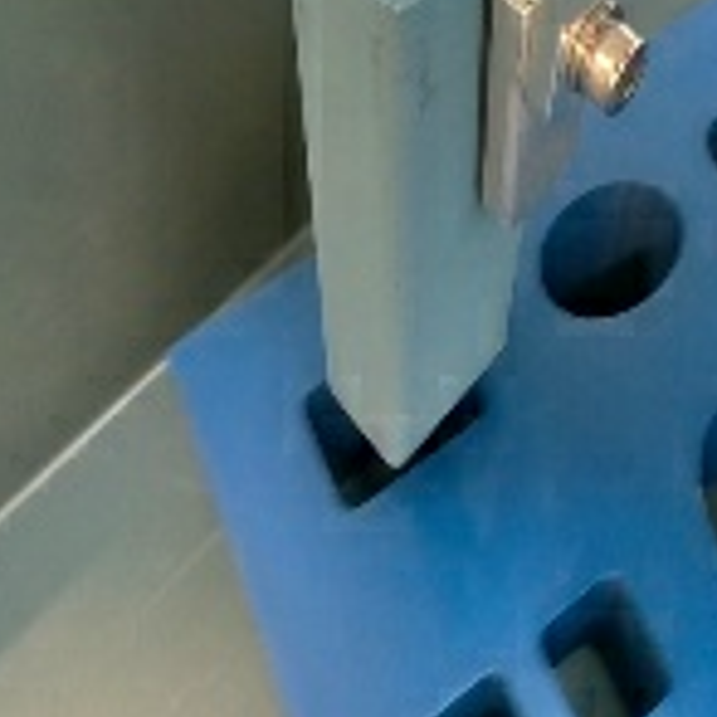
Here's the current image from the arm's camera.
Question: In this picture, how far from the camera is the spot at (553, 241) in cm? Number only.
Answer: 22.2

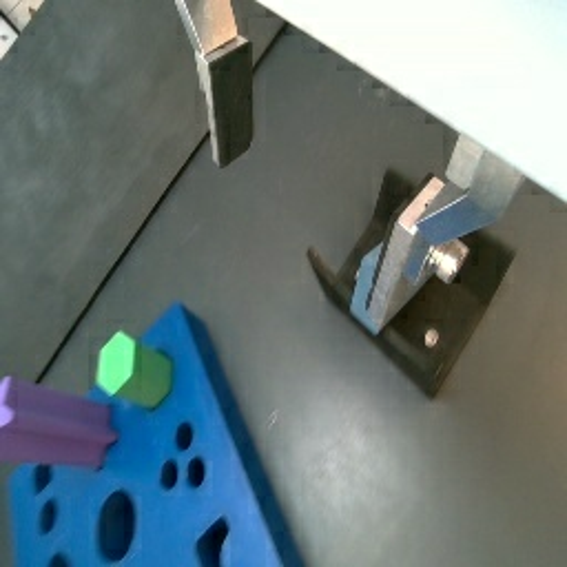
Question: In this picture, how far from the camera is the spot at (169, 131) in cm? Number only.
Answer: 45.8

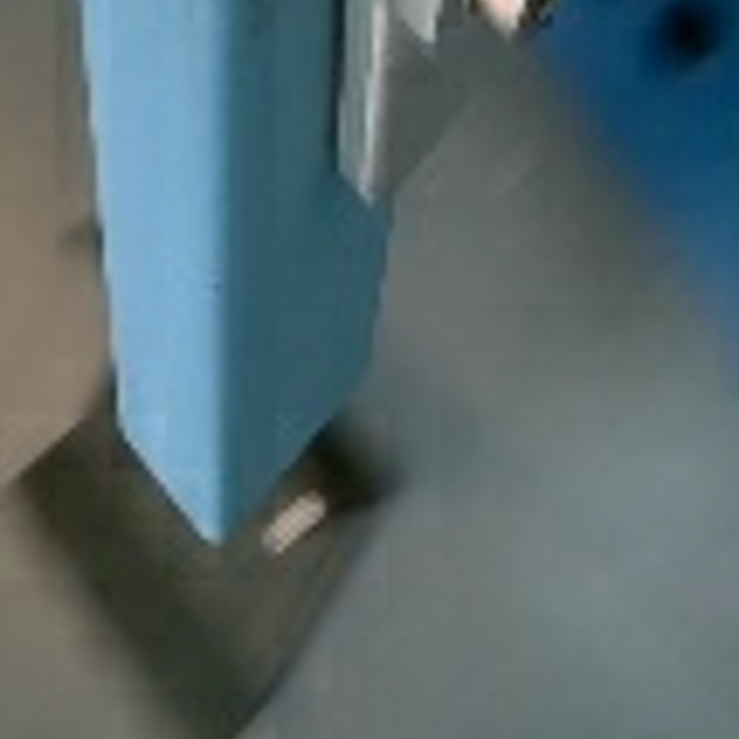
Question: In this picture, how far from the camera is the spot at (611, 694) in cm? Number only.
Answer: 39.3

